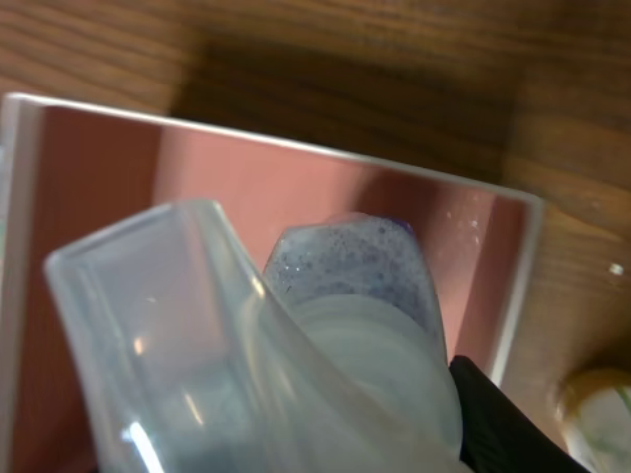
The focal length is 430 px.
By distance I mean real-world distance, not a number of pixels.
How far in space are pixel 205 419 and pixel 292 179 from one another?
173 millimetres

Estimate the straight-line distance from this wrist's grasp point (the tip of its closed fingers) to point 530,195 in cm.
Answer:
15.5

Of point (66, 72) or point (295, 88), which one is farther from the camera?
point (66, 72)

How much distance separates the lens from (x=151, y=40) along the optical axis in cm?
24.5

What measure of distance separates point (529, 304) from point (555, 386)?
4.5cm

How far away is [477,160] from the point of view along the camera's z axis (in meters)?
0.206

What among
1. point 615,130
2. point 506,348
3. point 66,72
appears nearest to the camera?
point 615,130

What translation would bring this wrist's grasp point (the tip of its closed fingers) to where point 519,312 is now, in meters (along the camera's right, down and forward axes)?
(0.097, 0.004, 0.114)

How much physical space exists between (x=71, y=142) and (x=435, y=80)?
0.553 feet

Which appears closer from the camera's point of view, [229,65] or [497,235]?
[497,235]

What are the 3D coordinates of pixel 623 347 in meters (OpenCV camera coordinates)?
(0.151, 0.055, 0.197)

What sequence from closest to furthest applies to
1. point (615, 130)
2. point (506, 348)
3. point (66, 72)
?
point (615, 130) < point (506, 348) < point (66, 72)

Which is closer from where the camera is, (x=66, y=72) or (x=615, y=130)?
(x=615, y=130)

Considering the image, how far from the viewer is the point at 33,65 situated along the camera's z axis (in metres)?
0.268

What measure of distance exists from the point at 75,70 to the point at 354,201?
0.184 meters

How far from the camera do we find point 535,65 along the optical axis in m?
0.194

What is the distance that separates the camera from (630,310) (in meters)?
0.195

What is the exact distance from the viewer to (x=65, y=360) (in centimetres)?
22.2

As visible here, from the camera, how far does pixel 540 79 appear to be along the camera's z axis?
19.4 centimetres

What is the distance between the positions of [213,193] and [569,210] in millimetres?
186

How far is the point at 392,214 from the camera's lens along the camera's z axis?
21.8 centimetres

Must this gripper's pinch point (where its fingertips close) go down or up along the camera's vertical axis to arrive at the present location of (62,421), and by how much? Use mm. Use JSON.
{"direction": "down", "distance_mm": 62}

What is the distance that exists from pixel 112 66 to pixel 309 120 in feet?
0.404

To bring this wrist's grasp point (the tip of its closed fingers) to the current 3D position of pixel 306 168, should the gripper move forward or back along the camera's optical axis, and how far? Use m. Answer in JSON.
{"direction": "forward", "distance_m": 0.134}

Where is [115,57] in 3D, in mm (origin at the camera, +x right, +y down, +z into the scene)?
(-115, -103, 252)

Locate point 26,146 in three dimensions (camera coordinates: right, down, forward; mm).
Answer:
(-111, -35, 171)

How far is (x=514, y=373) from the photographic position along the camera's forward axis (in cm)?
21.3
